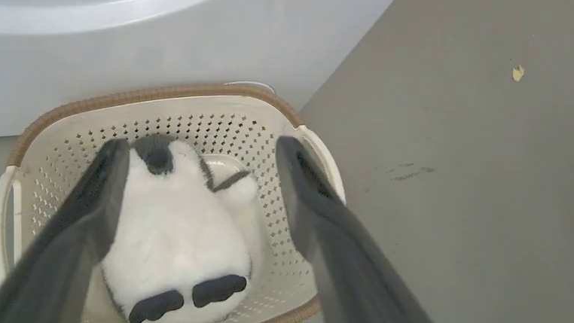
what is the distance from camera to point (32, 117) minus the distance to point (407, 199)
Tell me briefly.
Close to -23.6 centimeters.

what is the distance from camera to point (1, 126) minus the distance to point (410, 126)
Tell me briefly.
Close to -28.8 centimeters.

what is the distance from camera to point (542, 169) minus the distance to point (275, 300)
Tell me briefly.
Close to 35.1 centimeters.

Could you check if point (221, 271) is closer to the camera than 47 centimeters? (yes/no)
Yes.

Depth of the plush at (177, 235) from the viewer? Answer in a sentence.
It's 33.9 centimeters away.

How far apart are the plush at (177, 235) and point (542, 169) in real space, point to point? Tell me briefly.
Just about 66.2 centimeters.

